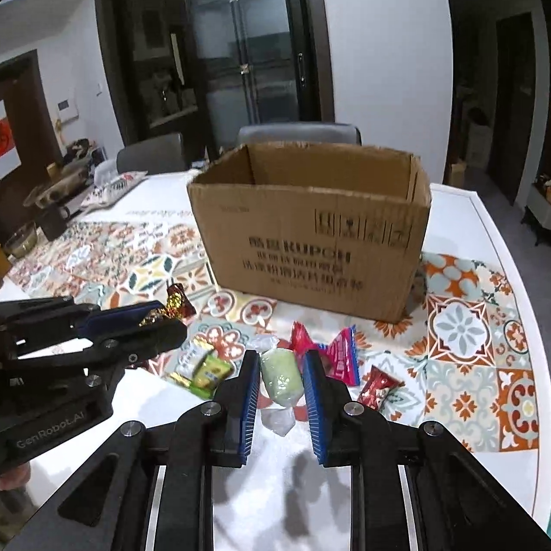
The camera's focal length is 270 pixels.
If a vertical crop line were drawn between the red snack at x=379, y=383 and the pale green candy at x=280, y=373, which side, right or left, should you keep to retain the pale green candy at x=280, y=373? left
To wedge a folded napkin into the gap between the red snack and the pale green candy at x=280, y=373, which side of the red snack should it go against, from the camera's view: left or right? left
With equal real widths, which would appear wider in the image: the pale green candy at x=280, y=373 or the red snack? the pale green candy
